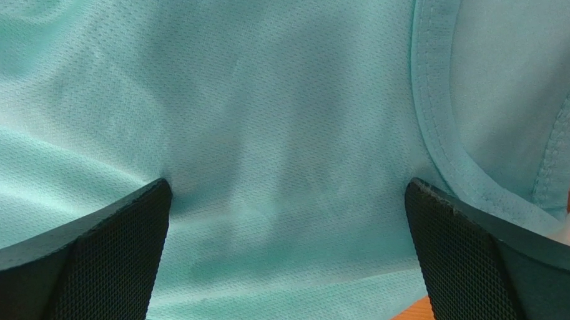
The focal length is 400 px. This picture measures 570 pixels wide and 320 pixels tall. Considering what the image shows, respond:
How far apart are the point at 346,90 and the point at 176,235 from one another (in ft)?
0.269

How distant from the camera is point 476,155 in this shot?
14.3 cm

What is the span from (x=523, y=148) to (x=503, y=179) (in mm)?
13

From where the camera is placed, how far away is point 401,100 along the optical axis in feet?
0.433

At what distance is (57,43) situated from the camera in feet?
0.387

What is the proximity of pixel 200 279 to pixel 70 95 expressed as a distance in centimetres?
8.5

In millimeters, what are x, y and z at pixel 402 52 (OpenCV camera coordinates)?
(37, -34, 125)

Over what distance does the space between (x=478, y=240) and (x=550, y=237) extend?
0.083 meters

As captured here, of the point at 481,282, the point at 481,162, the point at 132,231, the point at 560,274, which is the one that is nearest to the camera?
the point at 560,274

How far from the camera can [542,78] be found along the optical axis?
0.131 m

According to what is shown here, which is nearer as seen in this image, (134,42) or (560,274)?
(560,274)

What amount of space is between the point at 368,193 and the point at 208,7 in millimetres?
83

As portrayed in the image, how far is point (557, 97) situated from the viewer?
0.444 feet

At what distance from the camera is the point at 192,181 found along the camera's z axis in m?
0.142

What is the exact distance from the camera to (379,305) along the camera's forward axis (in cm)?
17.6

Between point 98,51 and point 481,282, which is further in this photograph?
point 98,51

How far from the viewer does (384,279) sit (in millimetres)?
167

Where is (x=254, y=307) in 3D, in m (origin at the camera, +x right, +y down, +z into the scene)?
(-0.013, 0.061, 0.171)

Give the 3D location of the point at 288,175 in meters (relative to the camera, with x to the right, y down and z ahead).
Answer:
(0.001, 0.005, 0.140)

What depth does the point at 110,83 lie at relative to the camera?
4.86 inches

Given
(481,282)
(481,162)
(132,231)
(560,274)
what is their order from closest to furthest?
(560,274)
(481,282)
(132,231)
(481,162)

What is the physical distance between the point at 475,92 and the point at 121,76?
114 mm

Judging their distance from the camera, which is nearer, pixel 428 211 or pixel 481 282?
pixel 481 282
